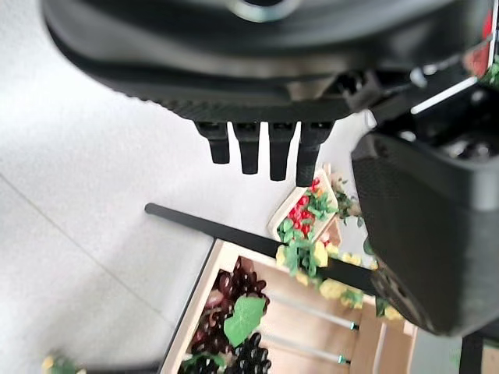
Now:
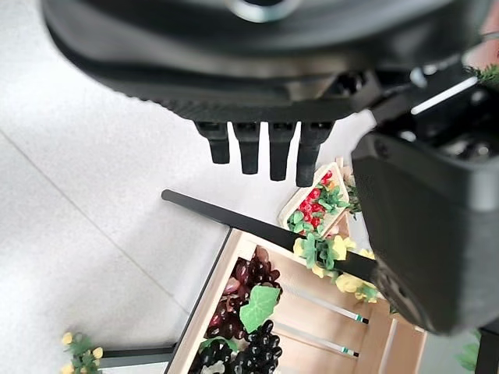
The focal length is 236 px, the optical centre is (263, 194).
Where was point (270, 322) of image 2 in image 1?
[258, 334]
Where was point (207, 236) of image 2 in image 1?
[194, 249]
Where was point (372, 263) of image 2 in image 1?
[354, 269]
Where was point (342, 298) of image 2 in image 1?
[331, 305]
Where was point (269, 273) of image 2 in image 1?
[254, 283]
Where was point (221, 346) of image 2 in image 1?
[207, 362]
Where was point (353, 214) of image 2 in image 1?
[343, 219]
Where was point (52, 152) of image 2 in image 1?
[28, 169]
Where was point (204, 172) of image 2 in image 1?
[190, 184]
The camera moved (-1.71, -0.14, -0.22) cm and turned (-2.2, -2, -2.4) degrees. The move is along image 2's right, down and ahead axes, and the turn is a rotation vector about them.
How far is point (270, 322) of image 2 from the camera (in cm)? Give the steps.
Match in image 1: (258, 334)
Lens distortion: small
Without the rotation = (258, 334) rotated by (2.2, 2, 2.4) degrees = (261, 322)
Shift in x = 261 - 270 = -9 px, too small to triangulate
Depth by eye ≈ 41.7 cm
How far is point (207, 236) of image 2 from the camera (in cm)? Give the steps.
Match in image 1: (194, 249)
Lens distortion: small
Without the rotation = (194, 249) rotated by (2.2, 2, 2.4) degrees = (201, 236)
Shift in x = 201 - 207 = -6 px, too small to triangulate
Depth by eye ≈ 80.4 cm
